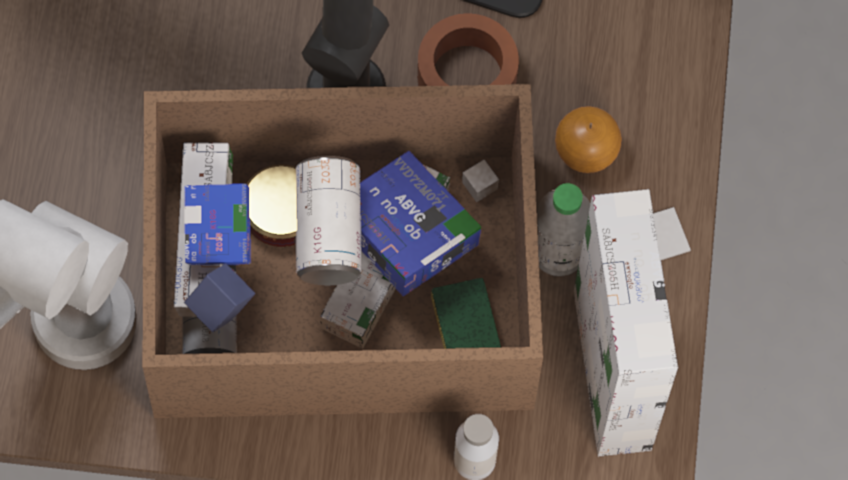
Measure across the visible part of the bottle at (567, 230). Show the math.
Physical size ~ 5.0 cm
Opposite edges: (537, 224), (584, 234)
Apparent size = sqrt((584 - 537)**2 + (234 - 224)**2) = 48 px
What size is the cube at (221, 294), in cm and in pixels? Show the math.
Physical size ~ 5.8 cm
Opposite edges: (199, 318), (239, 277)
Apparent size = sqrt((239 - 199)**2 + (318 - 277)**2) = 57 px
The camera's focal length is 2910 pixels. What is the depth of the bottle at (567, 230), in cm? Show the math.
Distance = focal length * physical size / apparent size = 2910 * 5.0 / 48 = 303.1 cm
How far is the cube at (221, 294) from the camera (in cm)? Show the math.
Distance = focal length * physical size / apparent size = 2910 * 5.8 / 57 = 296.1 cm
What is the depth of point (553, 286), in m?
3.127
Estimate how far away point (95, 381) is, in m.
3.080
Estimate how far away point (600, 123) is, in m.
3.126
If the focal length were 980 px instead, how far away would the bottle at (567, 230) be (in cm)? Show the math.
Distance = focal length * physical size / apparent size = 980 * 5.0 / 48 = 102.1 cm
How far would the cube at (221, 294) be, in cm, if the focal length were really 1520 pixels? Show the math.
Distance = focal length * physical size / apparent size = 1520 * 5.8 / 57 = 154.7 cm
